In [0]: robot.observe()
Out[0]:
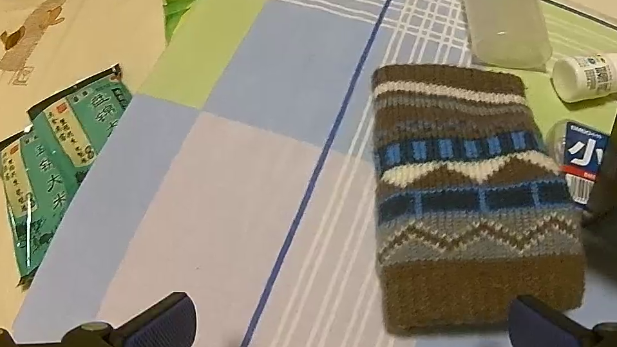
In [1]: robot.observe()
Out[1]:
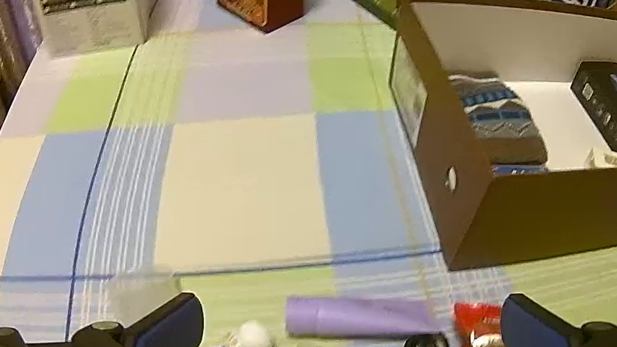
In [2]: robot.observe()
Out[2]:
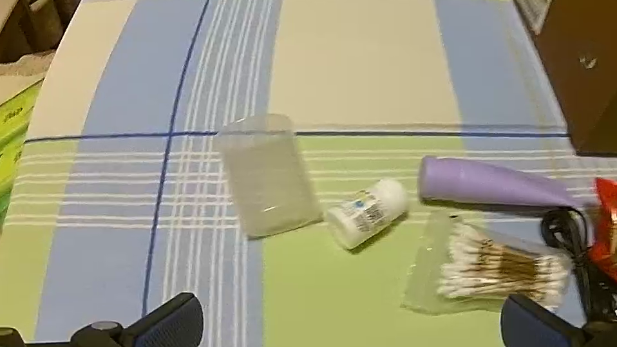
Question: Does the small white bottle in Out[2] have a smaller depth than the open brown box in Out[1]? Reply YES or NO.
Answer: YES

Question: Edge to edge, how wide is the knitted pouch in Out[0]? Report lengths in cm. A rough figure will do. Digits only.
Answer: 9

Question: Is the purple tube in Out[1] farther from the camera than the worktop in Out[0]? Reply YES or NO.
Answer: YES

